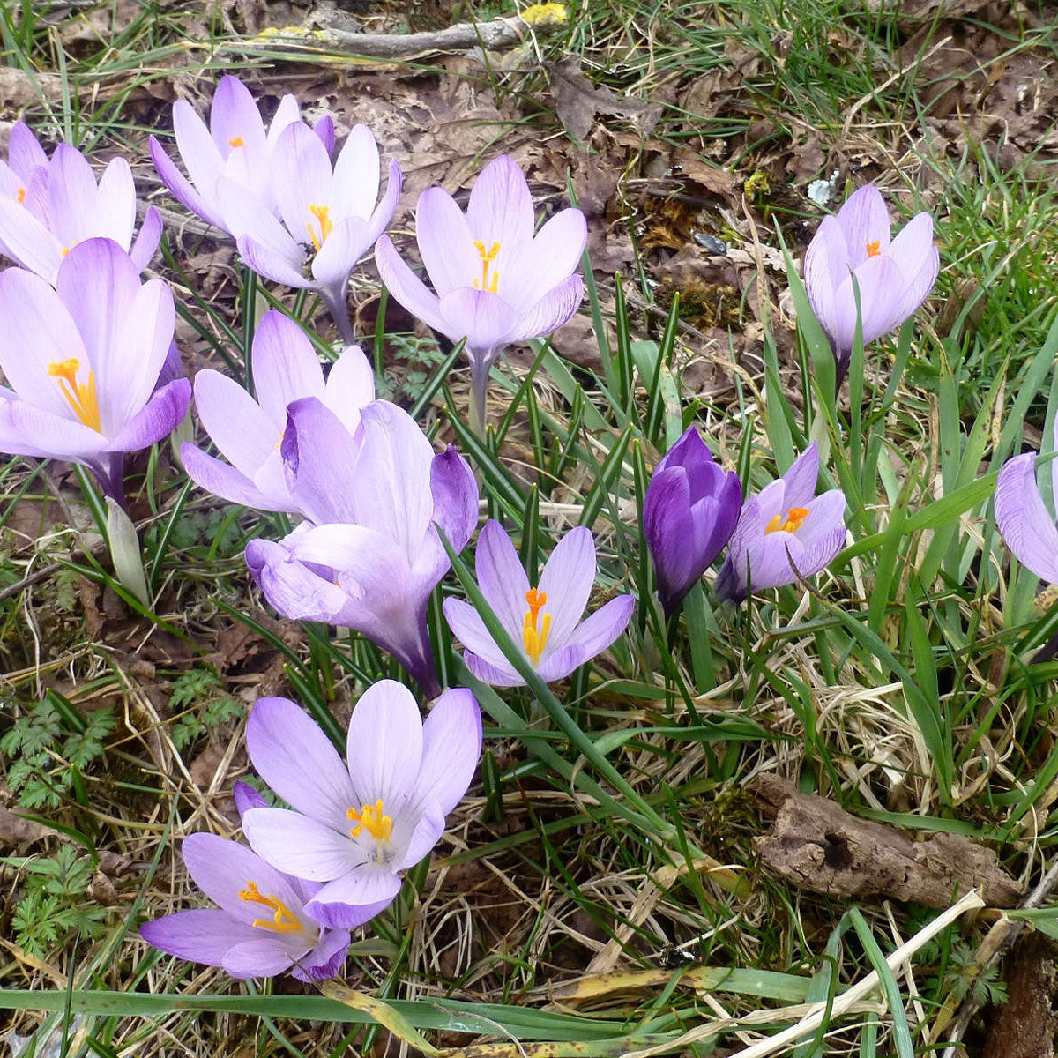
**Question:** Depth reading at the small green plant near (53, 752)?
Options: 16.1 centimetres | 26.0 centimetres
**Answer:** 26.0 centimetres

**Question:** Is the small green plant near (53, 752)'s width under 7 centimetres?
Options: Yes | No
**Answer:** Yes

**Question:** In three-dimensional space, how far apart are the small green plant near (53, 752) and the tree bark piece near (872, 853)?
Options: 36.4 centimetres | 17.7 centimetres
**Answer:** 17.7 centimetres

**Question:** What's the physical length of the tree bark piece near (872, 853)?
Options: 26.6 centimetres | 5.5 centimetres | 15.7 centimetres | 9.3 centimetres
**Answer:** 5.5 centimetres

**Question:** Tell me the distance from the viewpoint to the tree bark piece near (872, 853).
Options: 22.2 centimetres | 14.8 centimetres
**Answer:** 22.2 centimetres

